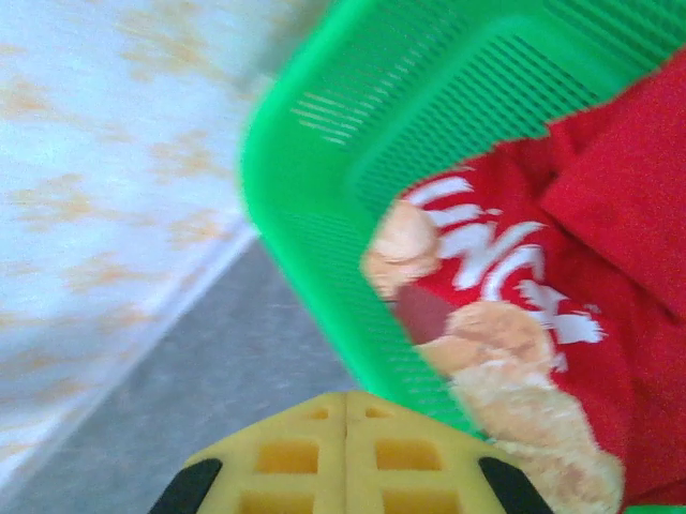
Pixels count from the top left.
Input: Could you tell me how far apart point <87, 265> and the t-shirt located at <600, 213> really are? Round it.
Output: 39 cm
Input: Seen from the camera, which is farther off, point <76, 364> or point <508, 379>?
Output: point <76, 364>
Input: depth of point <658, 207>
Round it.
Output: 20 cm
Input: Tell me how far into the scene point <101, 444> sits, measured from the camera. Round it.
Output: 50 cm
